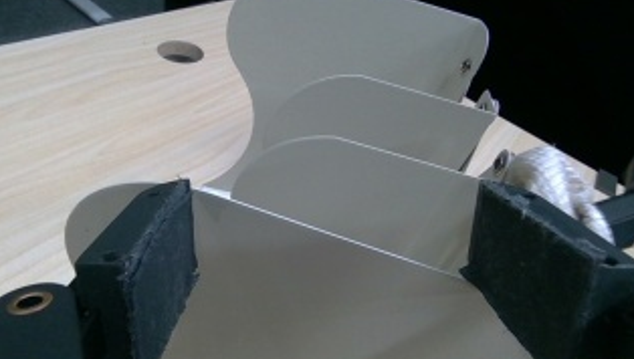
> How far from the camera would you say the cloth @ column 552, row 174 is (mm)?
about 147 mm
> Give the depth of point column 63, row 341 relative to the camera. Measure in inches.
about 2.2 in
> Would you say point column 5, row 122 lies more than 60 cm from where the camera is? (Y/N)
N
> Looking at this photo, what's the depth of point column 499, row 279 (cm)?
about 9.2 cm
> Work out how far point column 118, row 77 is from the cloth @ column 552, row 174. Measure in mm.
about 386 mm
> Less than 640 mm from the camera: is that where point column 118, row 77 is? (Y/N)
Y
